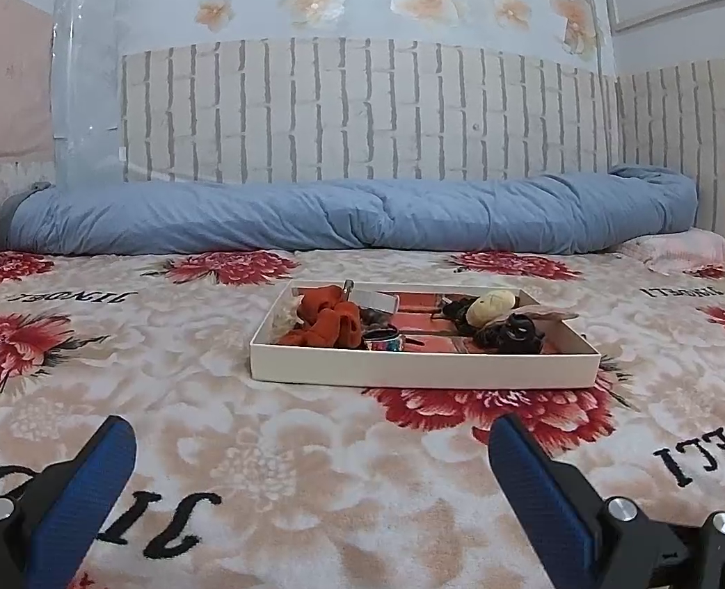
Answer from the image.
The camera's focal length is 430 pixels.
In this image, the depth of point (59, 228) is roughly 855 millimetres.
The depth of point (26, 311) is 498 millimetres.
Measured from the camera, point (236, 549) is 190 millimetres away.
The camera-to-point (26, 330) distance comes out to 421 millimetres.
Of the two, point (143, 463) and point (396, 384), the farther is point (396, 384).
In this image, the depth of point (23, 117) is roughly 895 millimetres.
